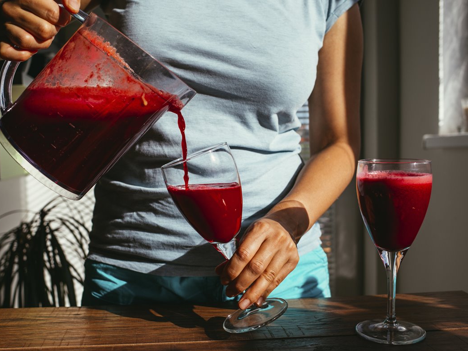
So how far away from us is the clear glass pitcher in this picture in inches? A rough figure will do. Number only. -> 31
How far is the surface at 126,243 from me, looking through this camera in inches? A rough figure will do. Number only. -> 40
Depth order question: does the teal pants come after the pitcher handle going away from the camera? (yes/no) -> yes
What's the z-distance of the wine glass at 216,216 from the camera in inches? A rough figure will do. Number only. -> 34
